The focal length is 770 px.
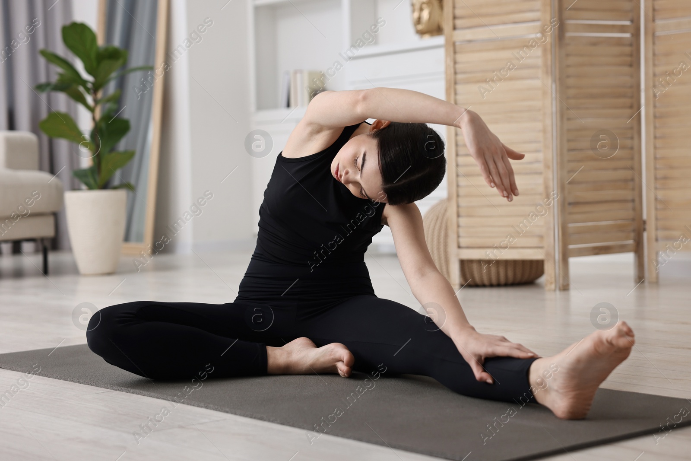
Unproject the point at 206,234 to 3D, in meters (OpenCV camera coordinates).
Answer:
(-0.94, 0.03, 5.24)

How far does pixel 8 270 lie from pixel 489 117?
2861mm

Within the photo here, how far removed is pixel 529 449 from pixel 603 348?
0.17 metres

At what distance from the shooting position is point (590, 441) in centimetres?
106

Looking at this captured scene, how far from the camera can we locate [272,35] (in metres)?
5.53

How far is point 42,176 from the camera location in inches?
157

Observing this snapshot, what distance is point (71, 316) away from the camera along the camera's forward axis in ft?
8.48

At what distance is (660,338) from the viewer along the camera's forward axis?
6.38 feet

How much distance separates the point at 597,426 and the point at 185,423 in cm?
63

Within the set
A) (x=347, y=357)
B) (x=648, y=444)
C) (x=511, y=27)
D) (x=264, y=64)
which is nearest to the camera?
(x=648, y=444)

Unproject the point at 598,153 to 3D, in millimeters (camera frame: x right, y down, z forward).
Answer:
(1029, -313, 3137)

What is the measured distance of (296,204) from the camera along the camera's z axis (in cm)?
150

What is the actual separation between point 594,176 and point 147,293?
189 centimetres

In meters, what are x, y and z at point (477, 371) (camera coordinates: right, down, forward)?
(0.21, 0.23, 1.24)

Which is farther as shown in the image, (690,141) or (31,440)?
(690,141)

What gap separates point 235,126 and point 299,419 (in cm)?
433

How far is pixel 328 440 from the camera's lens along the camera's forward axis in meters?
1.11

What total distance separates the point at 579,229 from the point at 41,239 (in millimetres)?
2776

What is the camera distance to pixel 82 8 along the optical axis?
5.72 m

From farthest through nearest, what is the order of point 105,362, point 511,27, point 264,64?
point 264,64 > point 511,27 > point 105,362

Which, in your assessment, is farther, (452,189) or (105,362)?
(452,189)

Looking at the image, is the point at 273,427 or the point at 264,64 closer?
the point at 273,427

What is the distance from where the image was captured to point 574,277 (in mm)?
3426
